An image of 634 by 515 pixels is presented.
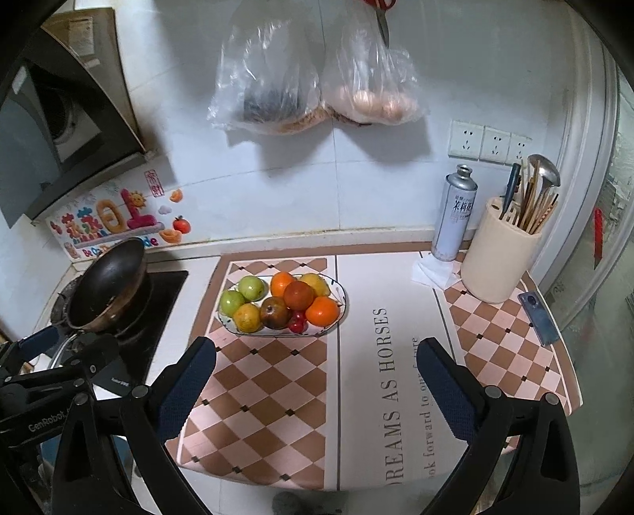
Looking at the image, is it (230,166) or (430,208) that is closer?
(230,166)

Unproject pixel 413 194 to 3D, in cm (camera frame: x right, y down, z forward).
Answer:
(23.9, -18.1, 54.3)

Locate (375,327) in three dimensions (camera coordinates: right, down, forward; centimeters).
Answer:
(12.0, 11.6, 47.1)

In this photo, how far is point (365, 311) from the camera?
1.639 feet

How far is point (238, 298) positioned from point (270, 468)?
0.339m

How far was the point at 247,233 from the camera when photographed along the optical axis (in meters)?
0.645

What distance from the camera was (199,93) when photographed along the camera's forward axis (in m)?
0.369

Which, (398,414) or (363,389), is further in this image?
(363,389)

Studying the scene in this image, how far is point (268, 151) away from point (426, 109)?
332mm

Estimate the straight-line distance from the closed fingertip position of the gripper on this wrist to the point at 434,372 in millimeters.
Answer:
64

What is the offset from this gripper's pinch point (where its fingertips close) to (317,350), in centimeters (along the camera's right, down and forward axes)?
(0.3, 11.8, 32.0)

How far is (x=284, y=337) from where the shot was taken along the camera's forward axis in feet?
1.559

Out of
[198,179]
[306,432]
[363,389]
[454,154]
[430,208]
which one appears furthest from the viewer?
[430,208]

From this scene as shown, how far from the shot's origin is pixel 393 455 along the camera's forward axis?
29.1 cm

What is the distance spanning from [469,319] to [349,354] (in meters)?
0.272

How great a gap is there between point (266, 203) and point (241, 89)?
1.029 feet

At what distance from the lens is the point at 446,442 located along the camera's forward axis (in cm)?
28.7

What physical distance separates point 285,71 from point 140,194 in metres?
0.522

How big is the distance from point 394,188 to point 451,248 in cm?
20.3

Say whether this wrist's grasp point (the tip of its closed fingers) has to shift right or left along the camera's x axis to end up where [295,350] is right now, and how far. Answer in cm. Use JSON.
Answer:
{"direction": "left", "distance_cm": 3.9}

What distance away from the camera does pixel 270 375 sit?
0.419 m

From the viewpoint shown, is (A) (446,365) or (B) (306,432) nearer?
(A) (446,365)

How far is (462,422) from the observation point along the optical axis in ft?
0.204

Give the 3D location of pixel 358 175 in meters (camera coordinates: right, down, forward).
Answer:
(0.096, -0.210, 0.518)

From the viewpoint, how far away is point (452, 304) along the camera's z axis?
479 mm

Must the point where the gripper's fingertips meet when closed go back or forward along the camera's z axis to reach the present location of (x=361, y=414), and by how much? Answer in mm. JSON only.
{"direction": "forward", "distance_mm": 222}

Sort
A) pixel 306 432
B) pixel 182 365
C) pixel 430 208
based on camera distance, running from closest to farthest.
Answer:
pixel 182 365
pixel 306 432
pixel 430 208
